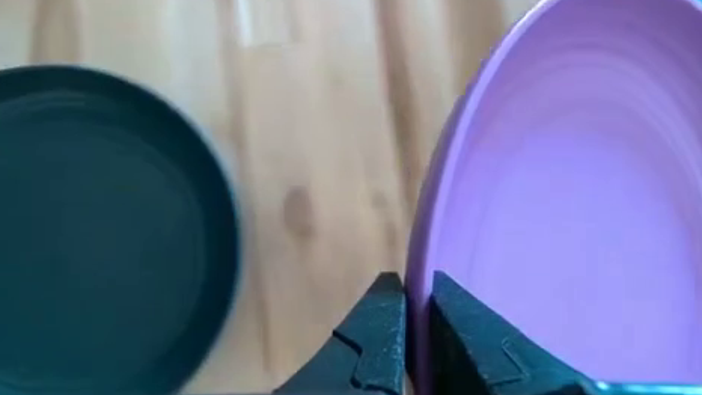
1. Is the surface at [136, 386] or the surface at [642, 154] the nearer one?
surface at [642, 154]
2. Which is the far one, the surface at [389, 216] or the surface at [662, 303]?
surface at [389, 216]
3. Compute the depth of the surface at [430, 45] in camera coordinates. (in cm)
31.9
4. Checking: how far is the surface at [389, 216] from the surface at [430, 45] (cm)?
11.5
